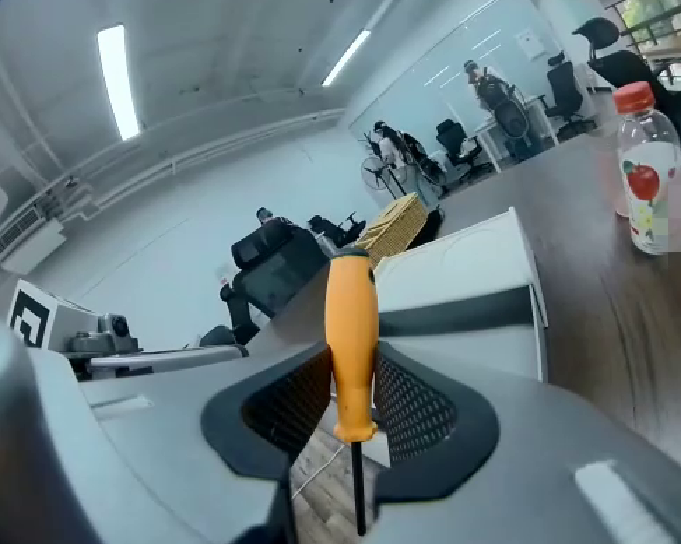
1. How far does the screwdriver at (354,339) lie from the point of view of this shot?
Somewhere near 10.6 cm.
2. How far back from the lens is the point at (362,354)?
About 10.7 cm.
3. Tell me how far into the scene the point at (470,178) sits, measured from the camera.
The point at (470,178) sits about 286.7 cm away.
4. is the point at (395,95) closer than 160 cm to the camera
No.
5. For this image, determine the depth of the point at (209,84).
Close to 214.3 cm.
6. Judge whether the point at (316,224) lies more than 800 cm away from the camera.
No.
